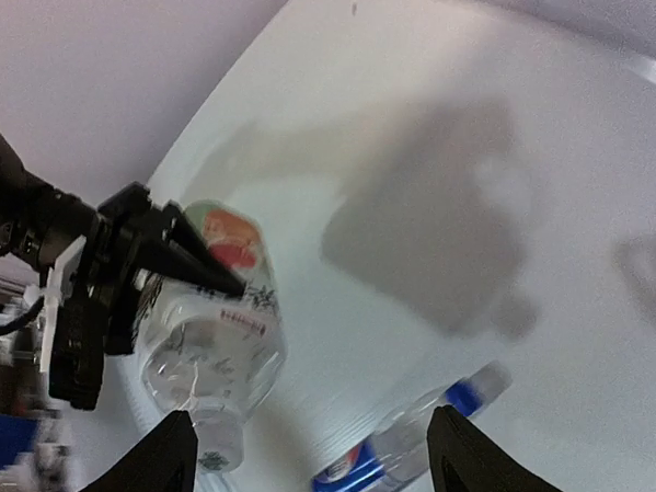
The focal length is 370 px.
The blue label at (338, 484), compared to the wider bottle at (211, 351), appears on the right side in the image.
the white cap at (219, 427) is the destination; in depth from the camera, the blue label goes closer
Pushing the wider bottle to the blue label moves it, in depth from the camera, farther
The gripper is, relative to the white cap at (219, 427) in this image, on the right.
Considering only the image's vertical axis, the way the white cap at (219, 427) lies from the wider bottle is down.
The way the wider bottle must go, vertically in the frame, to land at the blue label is down.
